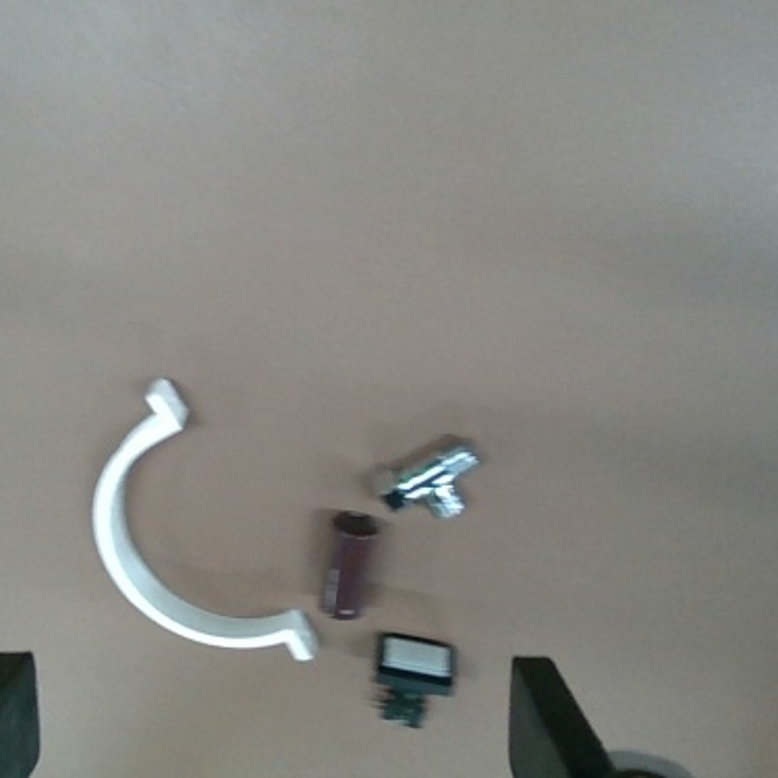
- axial distance tip to the white curved clip at <181, 617> (mm): 350
- the white curved clip at <181, 617> left-right offset (mm; count right as positive): -83
